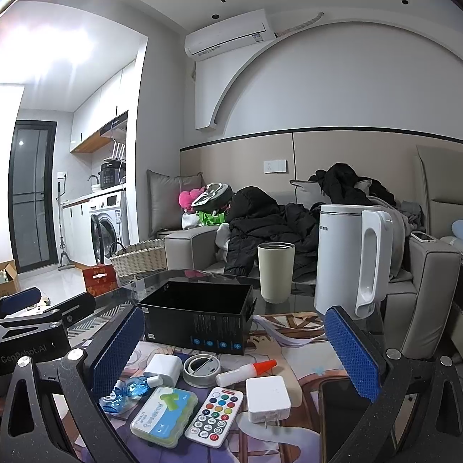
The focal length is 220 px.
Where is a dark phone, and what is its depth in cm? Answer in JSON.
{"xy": [341, 416], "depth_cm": 16.5}
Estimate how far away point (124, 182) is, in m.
1.556
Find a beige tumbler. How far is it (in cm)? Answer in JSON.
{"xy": [275, 272], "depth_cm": 46.1}
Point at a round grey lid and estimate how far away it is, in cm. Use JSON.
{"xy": [201, 368], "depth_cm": 25.4}
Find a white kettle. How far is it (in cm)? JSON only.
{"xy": [352, 260], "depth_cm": 35.9}
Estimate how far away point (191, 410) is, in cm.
18.8
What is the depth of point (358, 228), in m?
0.344
